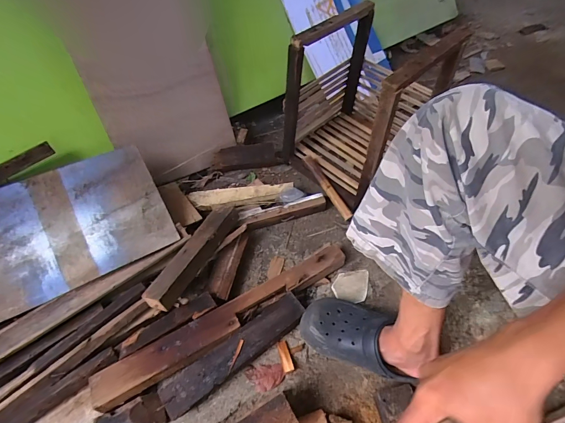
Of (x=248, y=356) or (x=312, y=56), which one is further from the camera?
(x=312, y=56)

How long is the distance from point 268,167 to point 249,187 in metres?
0.117

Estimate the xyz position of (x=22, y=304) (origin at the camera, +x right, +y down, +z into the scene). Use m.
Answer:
(-0.530, 0.189, 0.658)

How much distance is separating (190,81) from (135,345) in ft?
2.132

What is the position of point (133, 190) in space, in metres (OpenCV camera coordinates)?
(-0.356, -0.050, 0.772)

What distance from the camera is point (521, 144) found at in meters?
0.326

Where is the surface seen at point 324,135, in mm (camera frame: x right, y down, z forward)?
(130, -237, 1001)

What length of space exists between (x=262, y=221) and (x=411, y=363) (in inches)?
17.75

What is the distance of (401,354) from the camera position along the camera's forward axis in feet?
1.834

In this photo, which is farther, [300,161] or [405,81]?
[300,161]

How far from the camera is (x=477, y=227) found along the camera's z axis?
1.207 feet

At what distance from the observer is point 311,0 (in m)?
1.030

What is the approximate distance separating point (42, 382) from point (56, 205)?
35.7cm

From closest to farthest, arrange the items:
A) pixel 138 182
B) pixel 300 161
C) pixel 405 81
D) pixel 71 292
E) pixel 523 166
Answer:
pixel 523 166
pixel 405 81
pixel 71 292
pixel 138 182
pixel 300 161

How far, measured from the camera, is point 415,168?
39.6 cm

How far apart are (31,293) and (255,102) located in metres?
1.178

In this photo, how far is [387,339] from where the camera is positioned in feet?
1.879

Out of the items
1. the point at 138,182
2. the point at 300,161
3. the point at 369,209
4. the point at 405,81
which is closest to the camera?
the point at 369,209

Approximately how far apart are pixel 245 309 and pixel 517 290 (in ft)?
1.572

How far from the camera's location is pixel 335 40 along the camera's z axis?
104.4cm

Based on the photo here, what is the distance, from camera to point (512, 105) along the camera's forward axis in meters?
0.335

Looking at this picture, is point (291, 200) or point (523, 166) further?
point (291, 200)

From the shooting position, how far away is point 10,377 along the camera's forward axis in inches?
24.35
